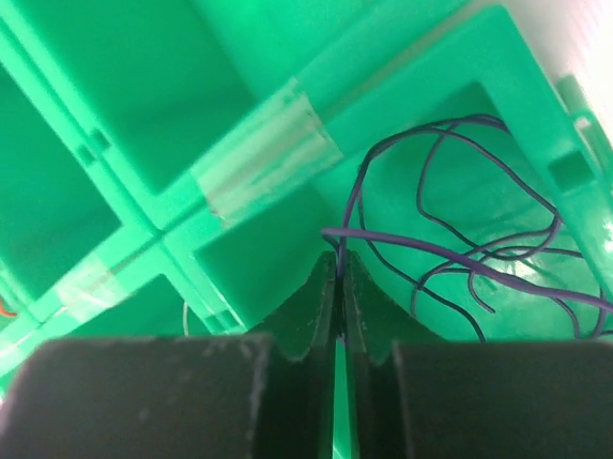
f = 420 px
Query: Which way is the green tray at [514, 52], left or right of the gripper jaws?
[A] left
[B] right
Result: B
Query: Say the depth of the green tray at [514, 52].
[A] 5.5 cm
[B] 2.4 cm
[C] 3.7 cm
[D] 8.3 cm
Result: D
